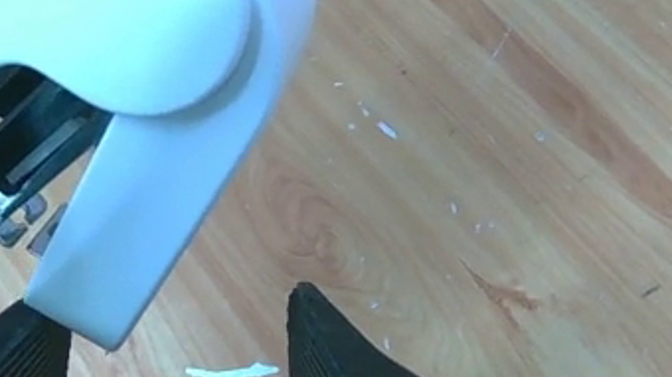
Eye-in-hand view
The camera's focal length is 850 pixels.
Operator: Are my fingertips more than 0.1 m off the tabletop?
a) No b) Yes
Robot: b)
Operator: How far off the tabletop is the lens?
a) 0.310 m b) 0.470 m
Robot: a)
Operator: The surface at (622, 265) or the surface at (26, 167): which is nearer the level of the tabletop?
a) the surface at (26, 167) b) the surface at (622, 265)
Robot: b)
